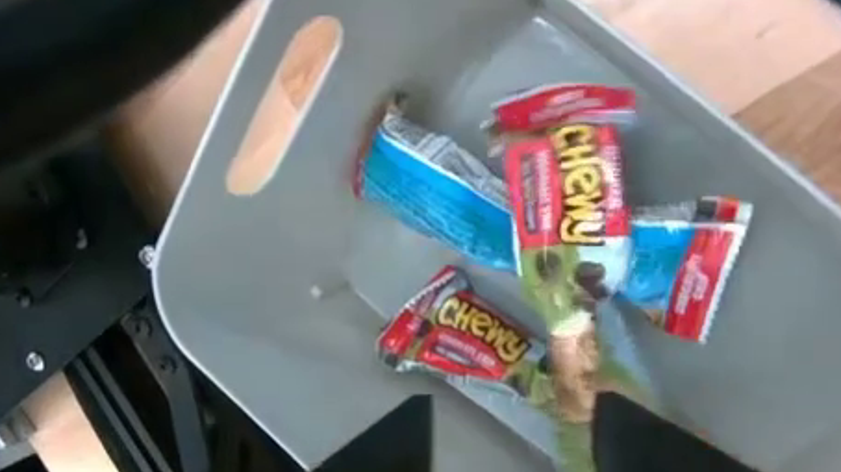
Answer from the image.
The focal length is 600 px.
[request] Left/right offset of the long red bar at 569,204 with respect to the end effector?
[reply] 0.02 m to the right
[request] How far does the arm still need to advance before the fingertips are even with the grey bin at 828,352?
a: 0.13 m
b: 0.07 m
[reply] b
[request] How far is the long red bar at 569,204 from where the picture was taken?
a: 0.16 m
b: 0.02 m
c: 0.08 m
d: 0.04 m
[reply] a
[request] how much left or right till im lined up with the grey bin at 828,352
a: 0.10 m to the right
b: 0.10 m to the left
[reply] a
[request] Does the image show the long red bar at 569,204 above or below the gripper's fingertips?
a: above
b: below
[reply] a
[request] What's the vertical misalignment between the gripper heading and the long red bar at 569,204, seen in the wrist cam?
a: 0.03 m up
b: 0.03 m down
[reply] a
